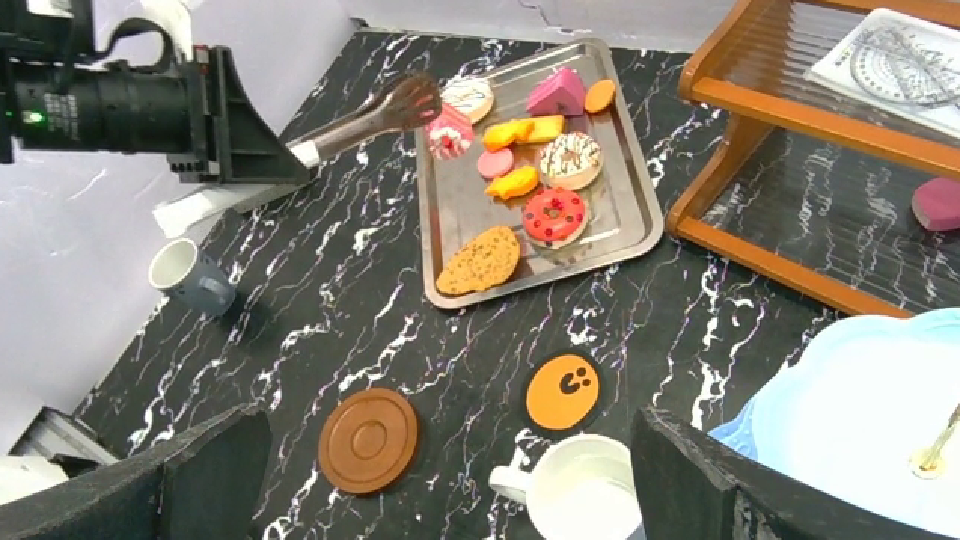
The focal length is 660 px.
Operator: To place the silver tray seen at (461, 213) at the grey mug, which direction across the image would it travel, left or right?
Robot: left
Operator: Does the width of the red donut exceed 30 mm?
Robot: yes
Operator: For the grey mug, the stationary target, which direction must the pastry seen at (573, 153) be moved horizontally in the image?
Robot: left
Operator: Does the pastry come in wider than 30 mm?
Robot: yes
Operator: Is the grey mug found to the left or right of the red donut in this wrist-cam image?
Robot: left
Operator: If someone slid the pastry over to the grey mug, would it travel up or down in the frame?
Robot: down
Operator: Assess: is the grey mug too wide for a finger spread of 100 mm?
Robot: no
